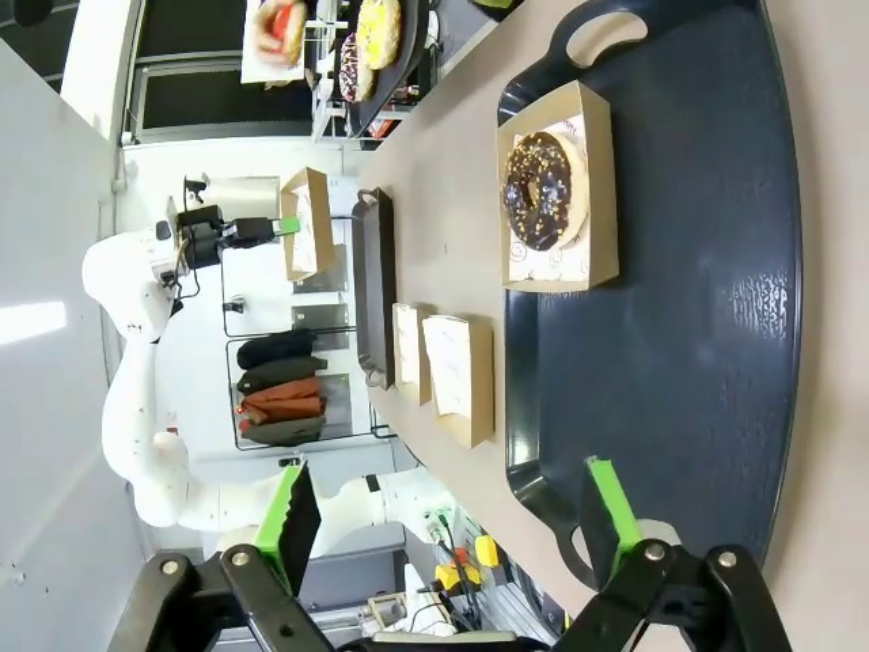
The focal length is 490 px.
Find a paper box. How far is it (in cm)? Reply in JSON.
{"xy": [471, 363], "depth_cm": 52.9}
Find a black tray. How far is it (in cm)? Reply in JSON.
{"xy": [659, 372], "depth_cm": 29.9}
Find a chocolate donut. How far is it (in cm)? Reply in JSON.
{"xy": [541, 190], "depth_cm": 35.0}
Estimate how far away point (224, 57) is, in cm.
417.0
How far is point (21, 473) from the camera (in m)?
1.926
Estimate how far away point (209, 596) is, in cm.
8.8
